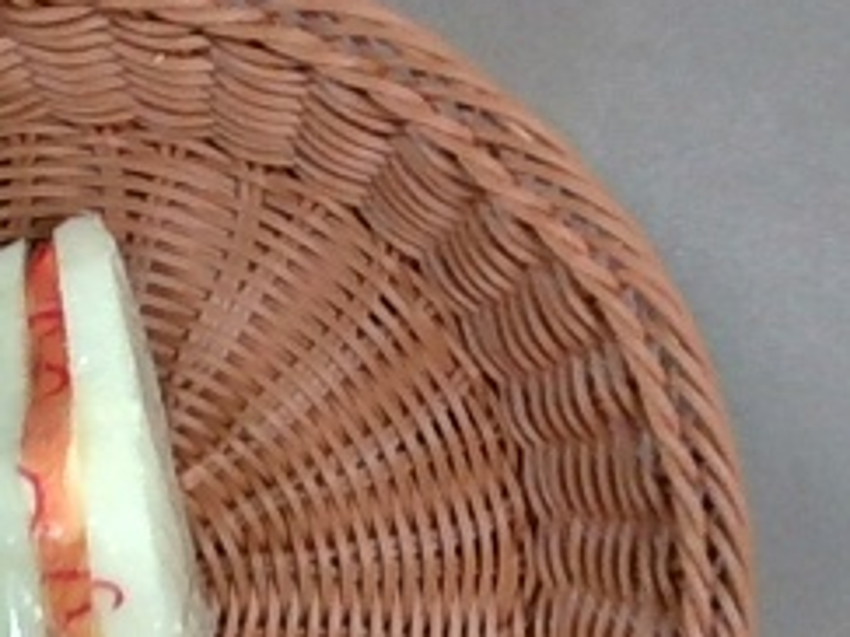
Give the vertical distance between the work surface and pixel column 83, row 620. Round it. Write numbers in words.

Ten centimetres.

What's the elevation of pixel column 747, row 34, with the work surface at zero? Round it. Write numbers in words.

Zero centimetres.

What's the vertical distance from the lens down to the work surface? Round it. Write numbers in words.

Thirty-two centimetres.

